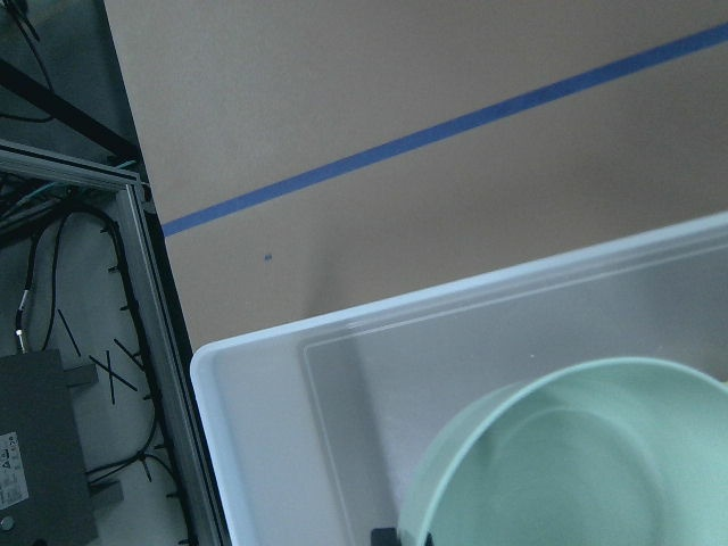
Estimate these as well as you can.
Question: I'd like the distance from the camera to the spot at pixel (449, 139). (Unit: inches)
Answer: It's roughly 13.0 inches from the lens.

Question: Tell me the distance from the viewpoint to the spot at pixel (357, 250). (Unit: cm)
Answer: Depth: 34.9 centimeters.

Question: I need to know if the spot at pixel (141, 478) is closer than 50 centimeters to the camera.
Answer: No

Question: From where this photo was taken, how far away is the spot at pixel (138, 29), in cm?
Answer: About 40.0 centimeters.

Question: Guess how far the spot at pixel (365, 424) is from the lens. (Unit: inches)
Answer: Estimated at 13.6 inches.

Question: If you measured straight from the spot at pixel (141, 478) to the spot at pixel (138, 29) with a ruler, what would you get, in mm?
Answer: I get 1170 millimeters.

